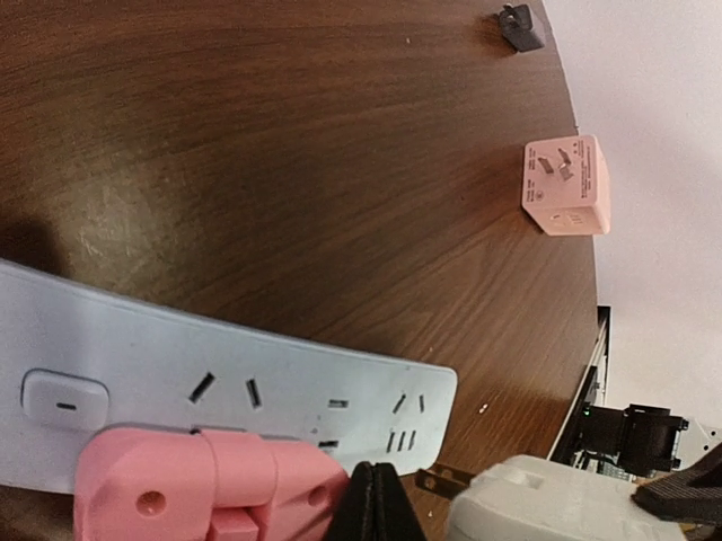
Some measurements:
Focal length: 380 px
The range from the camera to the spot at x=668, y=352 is 52.7 centimetres.
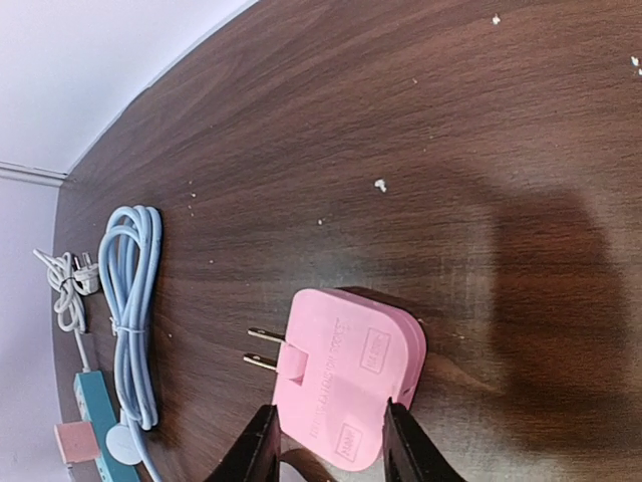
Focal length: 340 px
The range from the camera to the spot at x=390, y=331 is 10.7 centimetres.
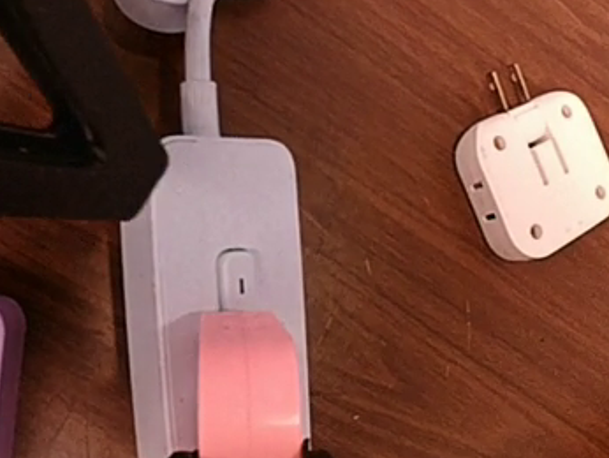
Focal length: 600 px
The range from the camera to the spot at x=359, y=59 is 22.0 centimetres.
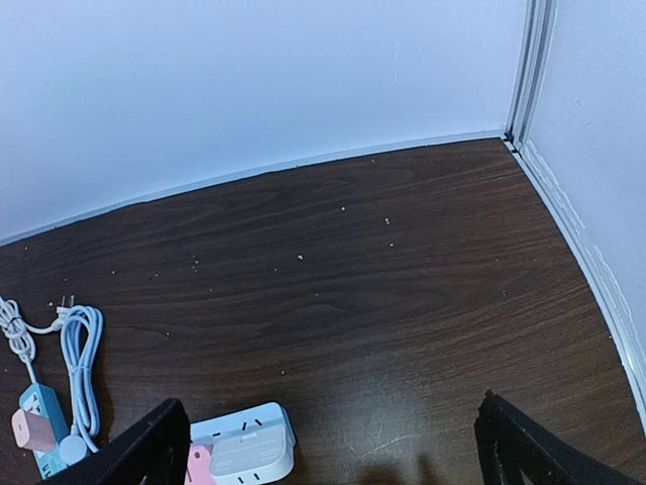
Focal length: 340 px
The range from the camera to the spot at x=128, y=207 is 51.0 centimetres.
